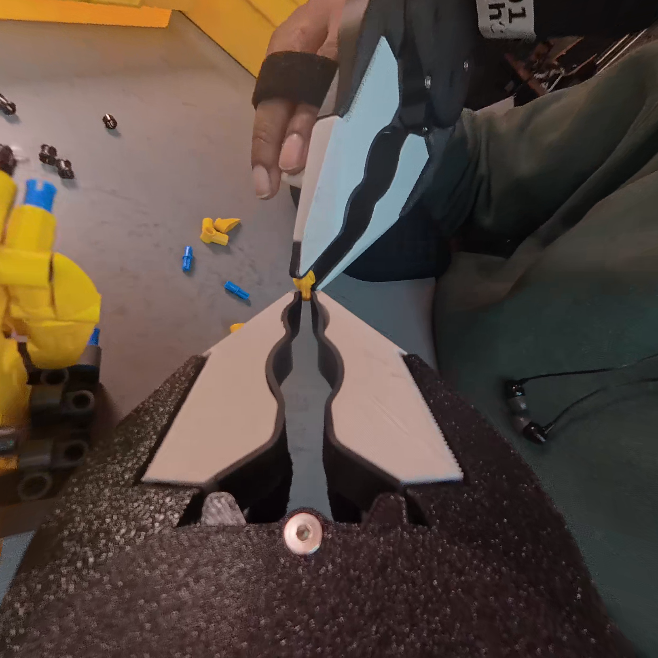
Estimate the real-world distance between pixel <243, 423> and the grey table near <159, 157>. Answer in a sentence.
Going straight from pixel <243, 423> to the grey table near <159, 157> covers 0.221 m.
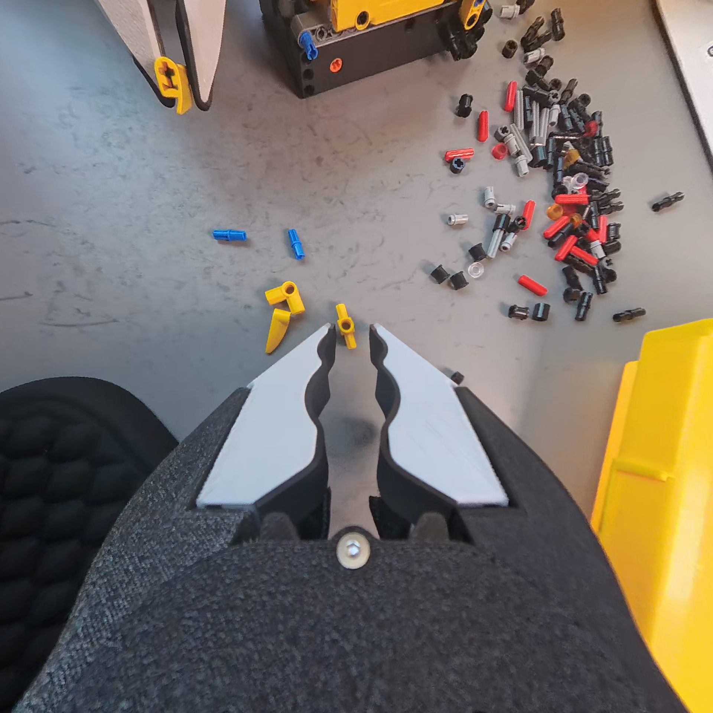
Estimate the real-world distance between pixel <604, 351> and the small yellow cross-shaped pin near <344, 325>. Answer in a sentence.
Going straight from pixel <604, 351> to the small yellow cross-shaped pin near <344, 325> covers 0.147 m.
